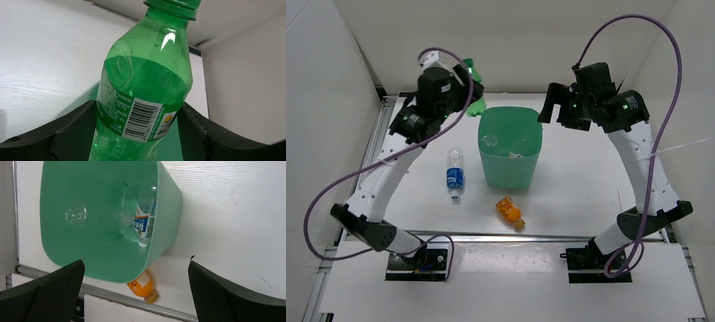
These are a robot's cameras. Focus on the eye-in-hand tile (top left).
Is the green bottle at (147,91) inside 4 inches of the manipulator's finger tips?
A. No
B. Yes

B.

